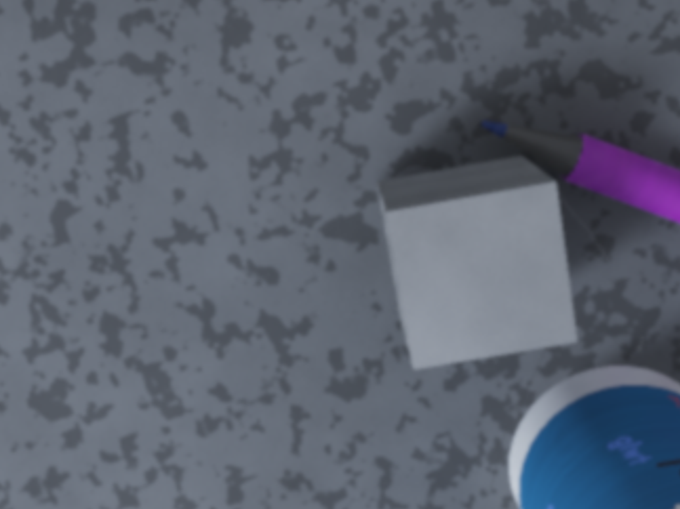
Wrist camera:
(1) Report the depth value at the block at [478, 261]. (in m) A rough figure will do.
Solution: 0.25 m
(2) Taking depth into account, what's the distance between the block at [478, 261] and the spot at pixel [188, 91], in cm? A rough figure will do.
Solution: 10 cm
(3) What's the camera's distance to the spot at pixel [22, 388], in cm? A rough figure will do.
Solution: 30 cm
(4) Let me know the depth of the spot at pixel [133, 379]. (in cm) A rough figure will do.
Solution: 30 cm
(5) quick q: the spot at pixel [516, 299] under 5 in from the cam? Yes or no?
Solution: no
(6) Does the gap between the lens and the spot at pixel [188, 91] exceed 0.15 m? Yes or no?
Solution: yes
